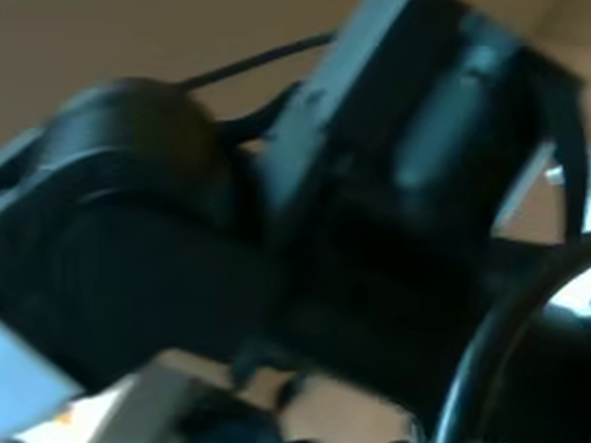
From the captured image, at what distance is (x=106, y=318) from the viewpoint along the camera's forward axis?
0.749ft

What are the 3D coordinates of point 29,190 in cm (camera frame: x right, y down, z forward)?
(-6.2, -0.8, 21.5)

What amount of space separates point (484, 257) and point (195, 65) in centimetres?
63.5

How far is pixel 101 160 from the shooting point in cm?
21.3

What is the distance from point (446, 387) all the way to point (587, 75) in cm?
57.0

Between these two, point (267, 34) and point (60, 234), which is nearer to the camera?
point (60, 234)

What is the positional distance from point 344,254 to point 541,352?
0.07 meters

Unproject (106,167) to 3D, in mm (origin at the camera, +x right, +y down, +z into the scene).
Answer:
(-45, -13, 214)

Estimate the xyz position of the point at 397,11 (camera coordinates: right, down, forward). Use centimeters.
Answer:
(2.8, -5.8, 22.5)

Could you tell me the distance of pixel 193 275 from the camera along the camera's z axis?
8.83 inches

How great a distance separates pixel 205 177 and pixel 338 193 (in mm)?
40

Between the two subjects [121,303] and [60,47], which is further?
[60,47]

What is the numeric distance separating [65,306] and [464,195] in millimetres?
110

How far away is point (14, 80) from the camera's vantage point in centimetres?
83.3

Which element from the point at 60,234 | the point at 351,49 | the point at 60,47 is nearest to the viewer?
the point at 60,234

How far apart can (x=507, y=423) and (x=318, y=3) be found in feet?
2.13

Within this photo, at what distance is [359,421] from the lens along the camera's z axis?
2.703ft

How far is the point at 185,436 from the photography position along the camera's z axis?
2.37 m

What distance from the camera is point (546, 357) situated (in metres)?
0.25

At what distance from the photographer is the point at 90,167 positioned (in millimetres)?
213

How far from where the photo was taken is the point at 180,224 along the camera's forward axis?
21.8 cm

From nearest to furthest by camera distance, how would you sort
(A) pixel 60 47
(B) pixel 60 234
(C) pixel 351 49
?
1. (B) pixel 60 234
2. (C) pixel 351 49
3. (A) pixel 60 47
